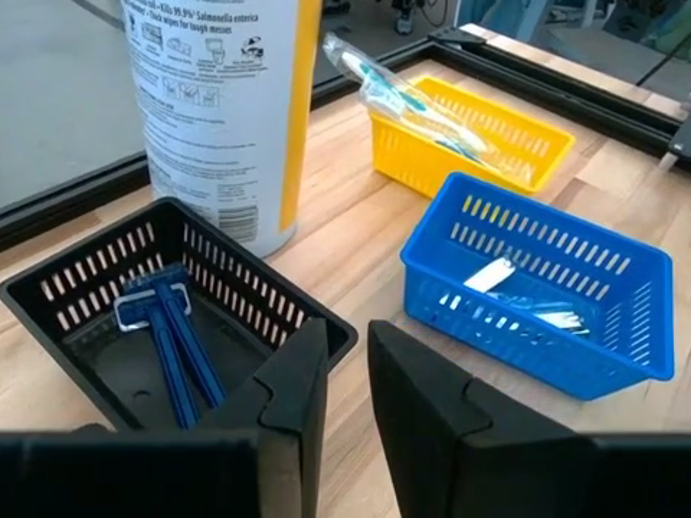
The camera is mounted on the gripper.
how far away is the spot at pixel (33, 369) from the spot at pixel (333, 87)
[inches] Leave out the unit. 15.5
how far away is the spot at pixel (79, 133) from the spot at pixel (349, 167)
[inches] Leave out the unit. 72.0
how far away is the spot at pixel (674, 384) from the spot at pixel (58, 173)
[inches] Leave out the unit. 74.2
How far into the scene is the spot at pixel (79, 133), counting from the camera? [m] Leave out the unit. 1.833
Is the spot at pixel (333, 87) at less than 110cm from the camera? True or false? true
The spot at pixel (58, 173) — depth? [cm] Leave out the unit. 164.2
